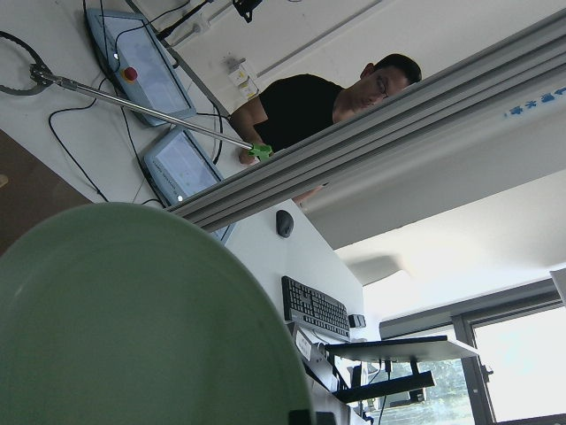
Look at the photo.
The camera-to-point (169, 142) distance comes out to 1006 mm.
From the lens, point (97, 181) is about 820 mm away.
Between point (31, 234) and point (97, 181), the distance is 713 mm.
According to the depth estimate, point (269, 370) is 168 mm from the camera.
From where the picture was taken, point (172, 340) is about 179 mm away.
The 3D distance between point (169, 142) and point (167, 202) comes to 155 mm.
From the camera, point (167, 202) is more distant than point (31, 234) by 793 mm.
